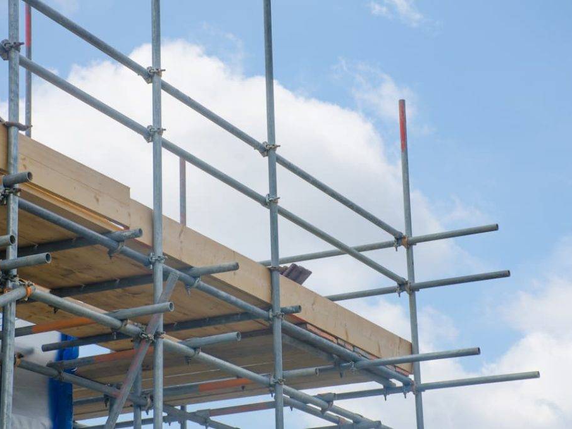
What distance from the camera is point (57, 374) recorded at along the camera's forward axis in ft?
57.0

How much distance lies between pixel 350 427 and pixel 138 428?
4.65m

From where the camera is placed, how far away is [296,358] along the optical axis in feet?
63.7

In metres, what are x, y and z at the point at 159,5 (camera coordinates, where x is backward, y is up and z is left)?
(-16.33, 1.55, 0.94)

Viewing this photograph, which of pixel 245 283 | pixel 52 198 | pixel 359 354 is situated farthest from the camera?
pixel 359 354

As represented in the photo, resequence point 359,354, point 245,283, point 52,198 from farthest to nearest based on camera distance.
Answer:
point 359,354
point 245,283
point 52,198

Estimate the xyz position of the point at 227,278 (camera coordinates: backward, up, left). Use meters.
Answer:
(-15.94, -0.46, 0.42)

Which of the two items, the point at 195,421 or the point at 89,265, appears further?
the point at 195,421

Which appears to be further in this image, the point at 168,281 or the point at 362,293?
the point at 362,293

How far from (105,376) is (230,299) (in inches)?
122

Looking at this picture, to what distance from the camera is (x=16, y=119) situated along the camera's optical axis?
39.9 feet

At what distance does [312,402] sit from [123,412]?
4.12 m

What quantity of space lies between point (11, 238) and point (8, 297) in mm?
535

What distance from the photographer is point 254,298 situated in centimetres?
1675

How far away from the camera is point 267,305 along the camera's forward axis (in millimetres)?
17109

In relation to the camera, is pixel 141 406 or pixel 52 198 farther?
pixel 141 406

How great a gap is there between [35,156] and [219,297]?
3409mm

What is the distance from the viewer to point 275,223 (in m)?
17.9

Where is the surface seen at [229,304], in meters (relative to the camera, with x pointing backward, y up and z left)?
(-16.41, -0.67, 0.42)

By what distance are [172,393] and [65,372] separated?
1.66m

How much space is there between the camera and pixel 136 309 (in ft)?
43.9

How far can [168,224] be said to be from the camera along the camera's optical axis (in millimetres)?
14881

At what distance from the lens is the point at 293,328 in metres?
17.5
